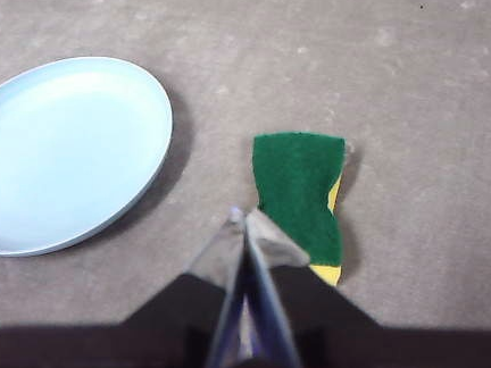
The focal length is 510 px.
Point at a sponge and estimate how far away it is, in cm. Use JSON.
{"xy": [297, 166], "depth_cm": 35.2}
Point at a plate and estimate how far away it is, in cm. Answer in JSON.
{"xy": [49, 158], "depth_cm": 43.4}
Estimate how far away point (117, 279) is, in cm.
36.0
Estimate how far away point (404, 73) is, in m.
0.441
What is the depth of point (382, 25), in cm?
48.5
